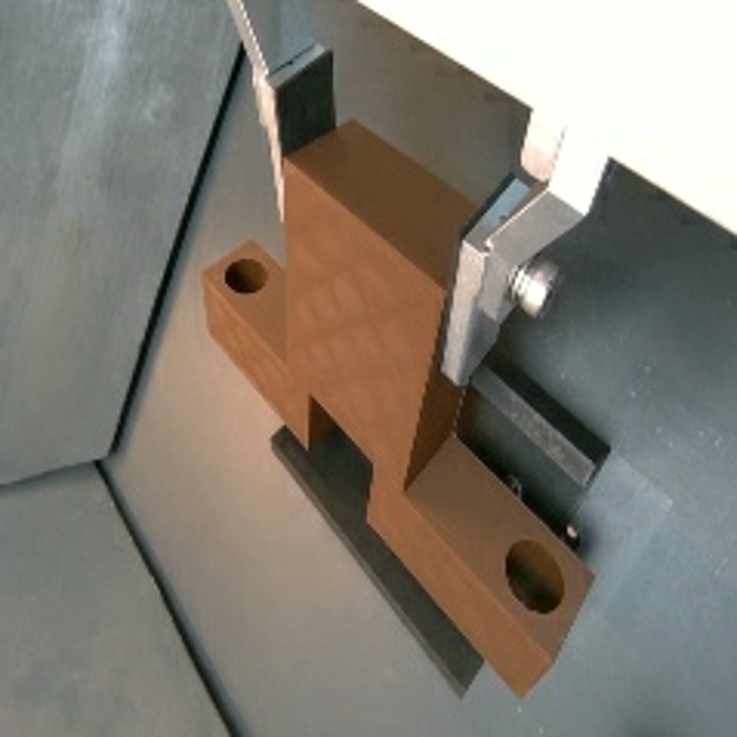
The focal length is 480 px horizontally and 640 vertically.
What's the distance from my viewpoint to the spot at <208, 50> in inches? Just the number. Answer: 11.4
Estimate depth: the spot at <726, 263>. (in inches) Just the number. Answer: 6.8
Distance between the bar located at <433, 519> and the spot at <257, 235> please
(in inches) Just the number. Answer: 7.3
